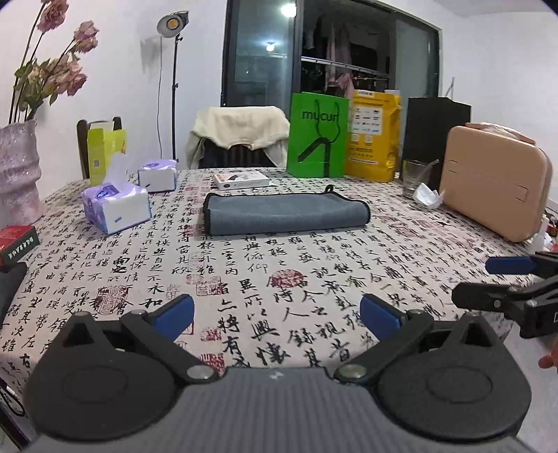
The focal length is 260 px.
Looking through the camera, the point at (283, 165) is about 1.61 m away.
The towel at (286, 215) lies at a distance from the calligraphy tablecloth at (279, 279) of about 0.14 m.
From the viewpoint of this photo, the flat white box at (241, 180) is 0.65 m away.
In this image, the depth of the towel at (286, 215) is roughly 0.43 m.
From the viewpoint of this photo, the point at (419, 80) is 2.24 m away.
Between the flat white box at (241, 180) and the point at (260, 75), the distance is 1.85 m.
